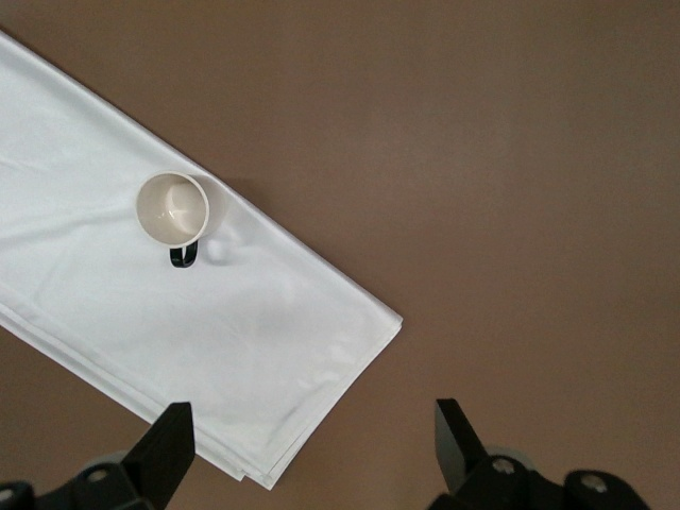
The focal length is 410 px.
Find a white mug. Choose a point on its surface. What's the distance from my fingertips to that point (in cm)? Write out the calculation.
Where the fingertips would meet: pixel (315, 406), depth ~ 16.4 cm
White mug: pixel (172, 207), depth ~ 53.3 cm
Forward = object depth - fingertip depth = 53.3 - 16.4 = 36.9 cm
Right of the fingertips ~ -21.0 cm
Down from the fingertips ~ -12.3 cm
Total distance = sqrt(forward**2 + right**2 + down**2) = sqrt(36.9**2 + (-21.0)**2 + (-12.3)**2) = 44.2 cm
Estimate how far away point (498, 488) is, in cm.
9.6
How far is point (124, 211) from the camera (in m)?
0.549
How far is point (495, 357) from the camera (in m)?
0.561
